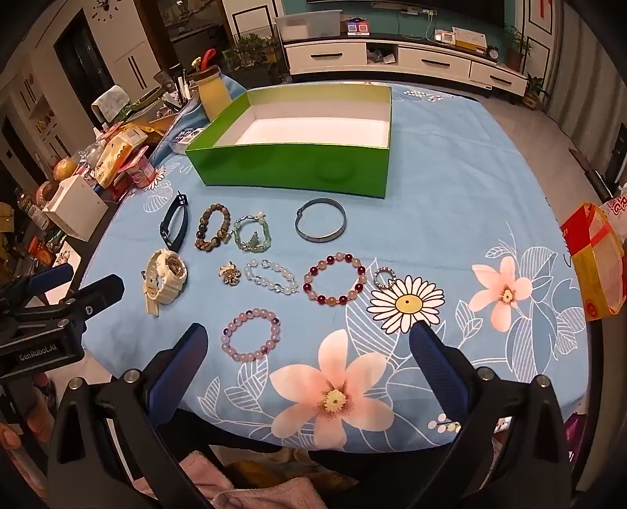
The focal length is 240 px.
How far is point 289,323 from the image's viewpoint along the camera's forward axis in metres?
0.221

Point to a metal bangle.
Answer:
(321, 226)

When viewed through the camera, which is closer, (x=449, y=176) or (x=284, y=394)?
(x=284, y=394)

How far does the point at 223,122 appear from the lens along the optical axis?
0.349m

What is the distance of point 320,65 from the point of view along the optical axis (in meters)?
1.421

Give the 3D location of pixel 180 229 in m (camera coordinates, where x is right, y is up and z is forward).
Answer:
(-0.173, 0.034, 0.290)

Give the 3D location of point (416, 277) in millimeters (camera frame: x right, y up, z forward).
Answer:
(106, -22, 224)

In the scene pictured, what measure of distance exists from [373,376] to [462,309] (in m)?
0.109

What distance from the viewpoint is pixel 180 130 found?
42.7cm

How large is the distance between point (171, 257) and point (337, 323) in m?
0.200

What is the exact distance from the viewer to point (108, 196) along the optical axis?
0.430 meters

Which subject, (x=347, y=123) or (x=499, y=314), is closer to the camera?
(x=499, y=314)

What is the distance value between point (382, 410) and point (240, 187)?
1.069 ft

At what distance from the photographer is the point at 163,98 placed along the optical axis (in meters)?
0.433

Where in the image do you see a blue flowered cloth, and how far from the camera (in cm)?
[451, 188], 27.5 cm

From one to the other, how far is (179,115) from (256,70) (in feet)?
4.824

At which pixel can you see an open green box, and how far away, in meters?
(298, 168), 0.275 meters

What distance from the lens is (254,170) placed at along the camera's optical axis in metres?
0.295

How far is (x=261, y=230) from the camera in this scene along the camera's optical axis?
283mm

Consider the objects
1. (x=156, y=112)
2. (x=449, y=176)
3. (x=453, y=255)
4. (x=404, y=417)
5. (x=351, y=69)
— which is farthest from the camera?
(x=351, y=69)
